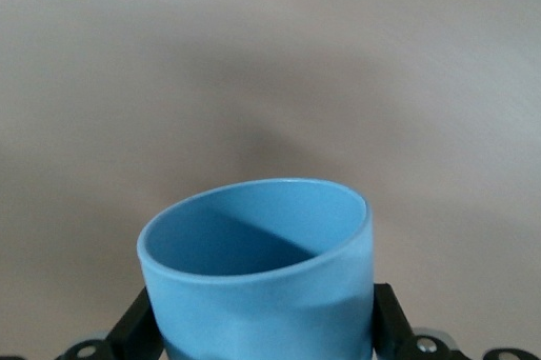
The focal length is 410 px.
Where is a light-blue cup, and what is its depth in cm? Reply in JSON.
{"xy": [238, 322], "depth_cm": 10.4}
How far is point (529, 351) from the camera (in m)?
0.278
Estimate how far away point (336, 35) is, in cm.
26.7
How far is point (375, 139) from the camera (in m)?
0.274
